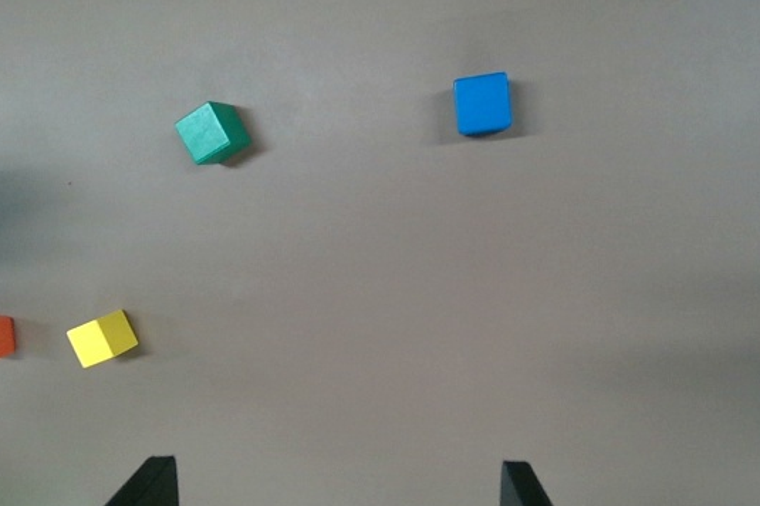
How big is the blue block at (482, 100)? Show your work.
Real size ≈ 5.1 cm
Edges: (479, 75), (486, 132)
Apparent size = sqrt((486 - 479)^2 + (132 - 75)^2) = 57 px
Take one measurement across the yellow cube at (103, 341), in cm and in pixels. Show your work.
Real size ≈ 5.0 cm
Edges: (95, 321), (111, 359)
Apparent size = sqrt((111 - 95)^2 + (359 - 321)^2) = 41 px
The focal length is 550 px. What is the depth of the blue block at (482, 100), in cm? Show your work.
Depth = focal length * real size / apparent size = 550 * 5.1 / 57 = 49.2 cm
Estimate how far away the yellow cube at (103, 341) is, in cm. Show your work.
Depth = focal length * real size / apparent size = 550 * 5.0 / 41 = 67.1 cm
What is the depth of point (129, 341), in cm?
68.9
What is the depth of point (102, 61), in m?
0.634
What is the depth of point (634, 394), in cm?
58.1
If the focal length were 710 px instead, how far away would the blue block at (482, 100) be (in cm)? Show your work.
Depth = focal length * real size / apparent size = 710 * 5.1 / 57 = 63.5 cm
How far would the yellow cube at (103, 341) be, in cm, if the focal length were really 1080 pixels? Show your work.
Depth = focal length * real size / apparent size = 1080 * 5.0 / 41 = 131.7 cm
